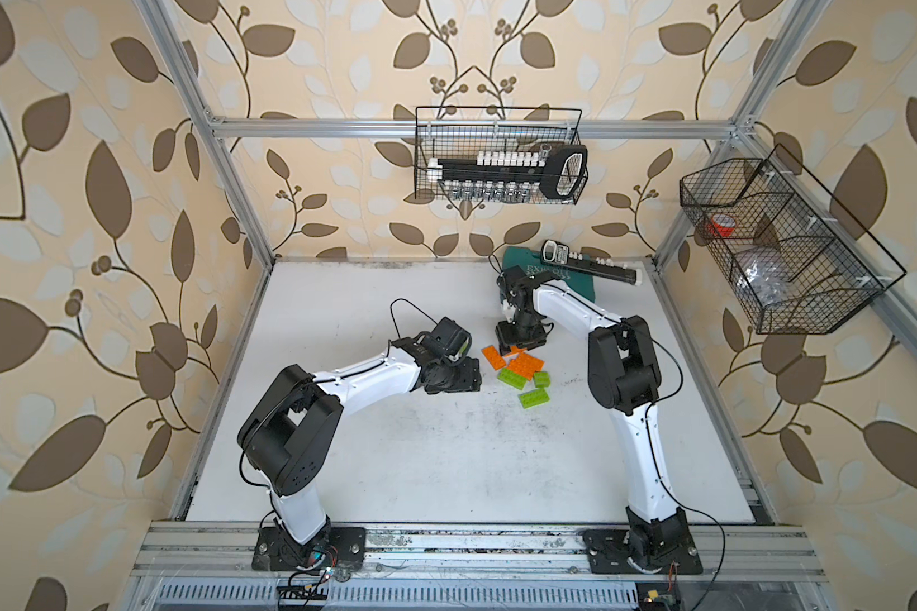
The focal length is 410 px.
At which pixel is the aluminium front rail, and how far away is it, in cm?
(523, 552), 76.4 cm
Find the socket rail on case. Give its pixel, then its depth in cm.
(552, 252), 116.1 cm
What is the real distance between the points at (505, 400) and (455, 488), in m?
0.23
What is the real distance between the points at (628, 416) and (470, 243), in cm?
71.7
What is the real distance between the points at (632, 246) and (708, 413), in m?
0.51
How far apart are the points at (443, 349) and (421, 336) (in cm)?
5.0
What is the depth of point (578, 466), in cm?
86.3
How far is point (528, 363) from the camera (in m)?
1.00
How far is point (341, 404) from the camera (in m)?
0.50
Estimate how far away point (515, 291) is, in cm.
81.4
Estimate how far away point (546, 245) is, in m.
1.17
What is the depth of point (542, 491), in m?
0.83
